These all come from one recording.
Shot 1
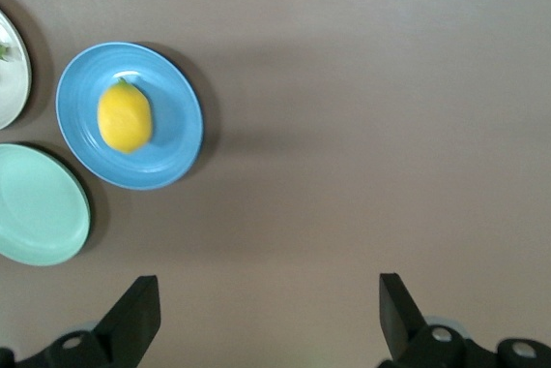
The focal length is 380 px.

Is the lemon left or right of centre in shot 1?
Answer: Left
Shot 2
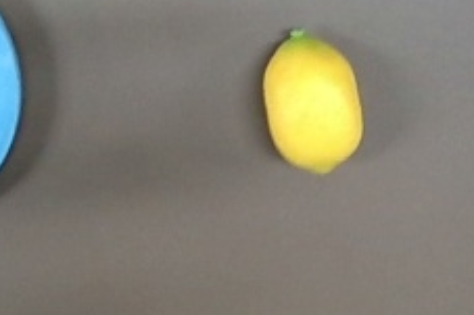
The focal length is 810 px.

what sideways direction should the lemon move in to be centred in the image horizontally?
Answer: Left
